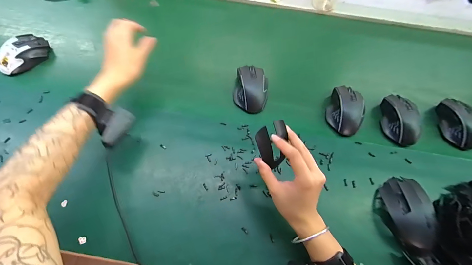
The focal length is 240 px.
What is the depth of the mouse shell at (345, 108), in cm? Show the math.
Edges: (344, 85), (344, 136)
Actual size: about 10.9 cm
Size in the image = 136 - 85 = 51 px
Distance = focal length * actual size / size in the image = 240 * 10.9 / 51 = 51.3 cm
